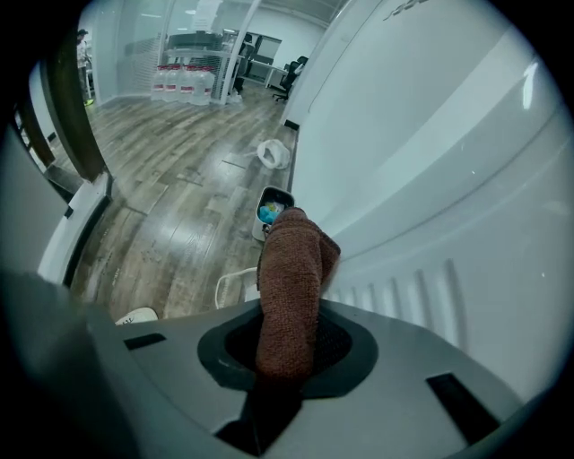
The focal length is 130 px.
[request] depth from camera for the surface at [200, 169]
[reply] 767 millimeters.
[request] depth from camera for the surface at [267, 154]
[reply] 1083 millimeters.
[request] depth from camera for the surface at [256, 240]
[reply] 710 millimeters.
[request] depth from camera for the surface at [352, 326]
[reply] 61 millimeters.
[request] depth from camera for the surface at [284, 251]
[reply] 90 millimeters.
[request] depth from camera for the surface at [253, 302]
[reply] 88 millimeters.
